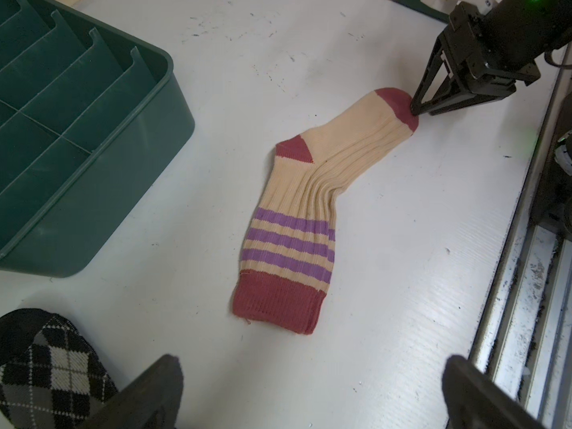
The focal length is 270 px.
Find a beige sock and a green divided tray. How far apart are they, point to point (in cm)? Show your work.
Beige sock: at (304, 195), depth ≈ 30.4 cm
Green divided tray: at (96, 211), depth ≈ 25.8 cm
Gap across the image ≈ 20.0 cm
Depth gap = 30.4 − 25.8 = 4.6 cm
Distance = √(gap across the image² + depth gap²) = √(20.0² + 4.6²) = 20.5 cm
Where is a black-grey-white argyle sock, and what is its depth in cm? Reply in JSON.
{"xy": [42, 378], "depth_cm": 23.2}
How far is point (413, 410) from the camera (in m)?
0.23
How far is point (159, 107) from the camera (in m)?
0.27
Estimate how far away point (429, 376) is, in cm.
24.3
